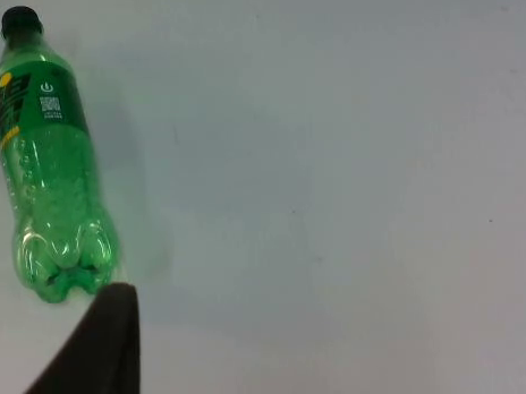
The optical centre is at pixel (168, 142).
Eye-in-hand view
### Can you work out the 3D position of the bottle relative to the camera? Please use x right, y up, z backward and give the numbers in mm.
-60, -56, -399

